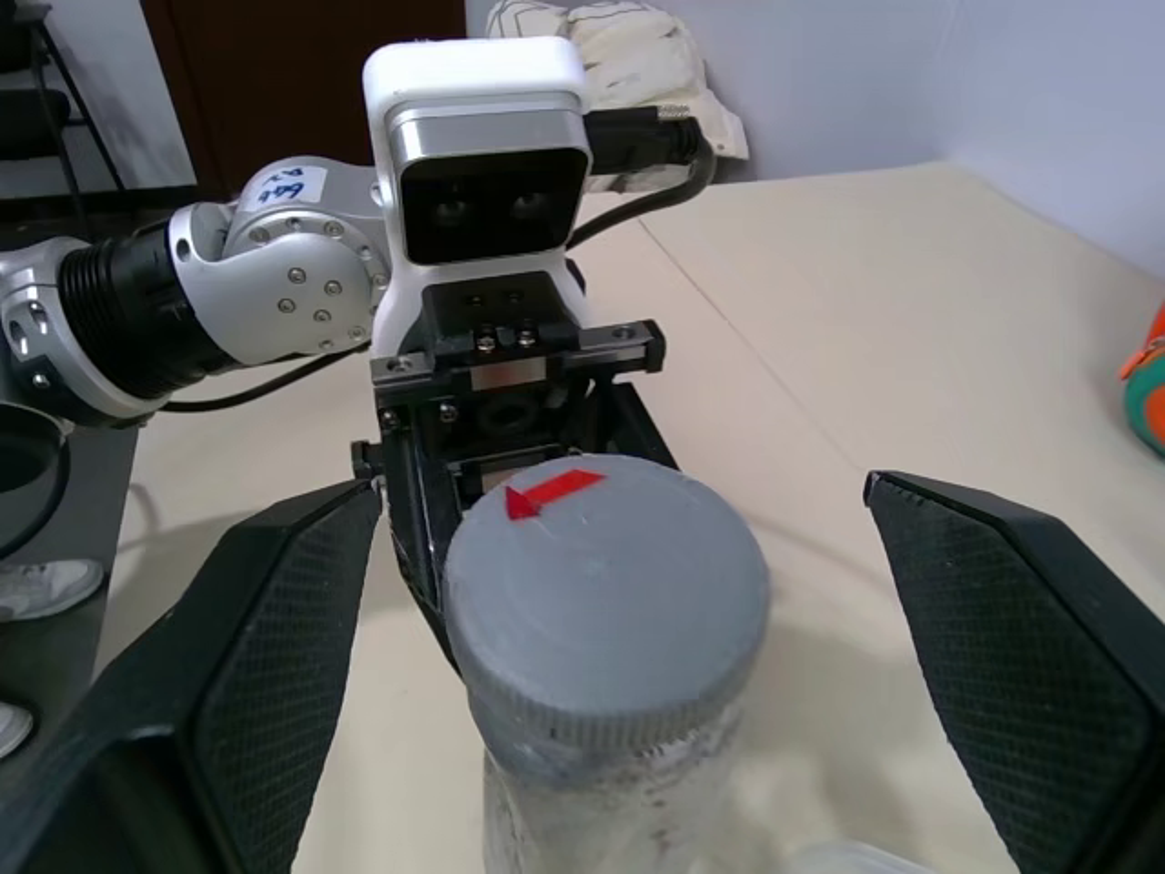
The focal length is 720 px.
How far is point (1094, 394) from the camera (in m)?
0.520
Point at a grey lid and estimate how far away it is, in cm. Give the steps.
Pixel: (608, 612)
Endpoints: (445, 601), (767, 601)
Size in pixels = 767 − 445 = 322 px
True size ≈ 4.4 cm
Depth = focal length × true size ÷ size in pixels = 720 × 4.4 ÷ 322 = 9.8 cm
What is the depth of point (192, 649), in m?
0.061
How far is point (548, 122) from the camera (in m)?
0.152
